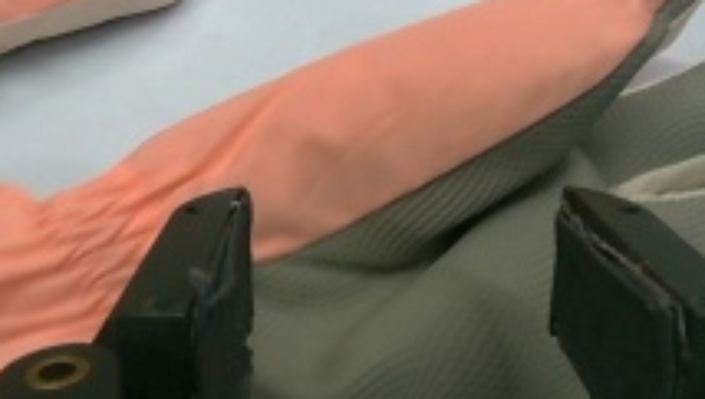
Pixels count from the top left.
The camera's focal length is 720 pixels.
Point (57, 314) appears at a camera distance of 11.2 cm.
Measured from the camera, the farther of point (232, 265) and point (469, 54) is point (469, 54).
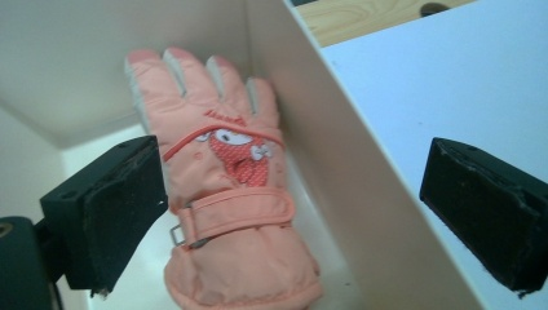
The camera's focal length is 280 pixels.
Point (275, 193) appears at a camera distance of 18.0 cm.
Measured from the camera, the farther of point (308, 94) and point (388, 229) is point (308, 94).
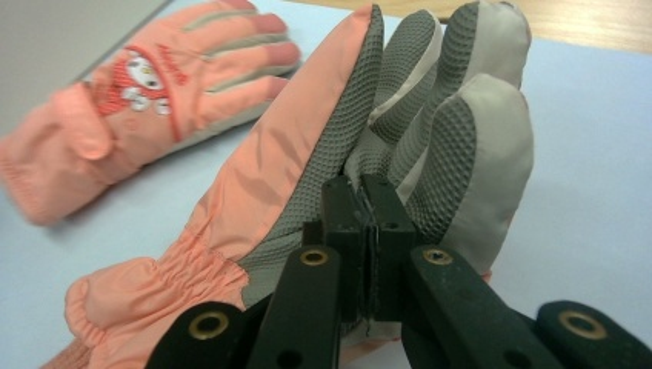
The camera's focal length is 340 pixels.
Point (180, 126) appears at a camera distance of 21.2 cm.
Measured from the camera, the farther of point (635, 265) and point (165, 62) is point (165, 62).
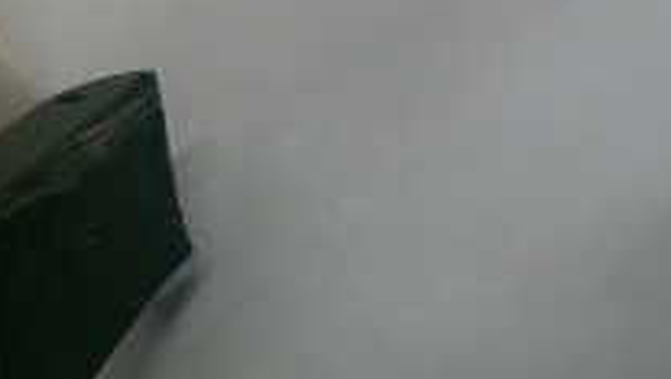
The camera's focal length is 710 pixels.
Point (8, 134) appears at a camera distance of 7.9 cm.
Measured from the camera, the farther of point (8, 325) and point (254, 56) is point (254, 56).
